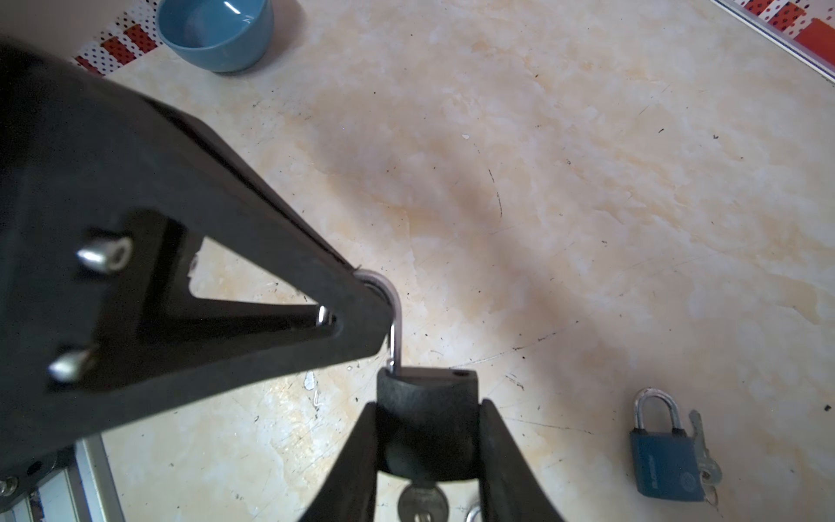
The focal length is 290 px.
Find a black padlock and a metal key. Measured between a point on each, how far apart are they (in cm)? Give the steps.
Black padlock: pixel (427, 392), depth ≈ 8.7 cm
Metal key: pixel (422, 501), depth ≈ 8.7 cm
Gap across the image ≈ 3.1 cm
Depth gap = 8.7 − 8.7 = 0.0 cm
Total distance = √(gap across the image² + depth gap²) = √(3.1² + 0.0²) = 3.1 cm
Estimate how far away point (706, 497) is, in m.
0.194
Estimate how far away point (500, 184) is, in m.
0.272
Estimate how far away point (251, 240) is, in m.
0.064
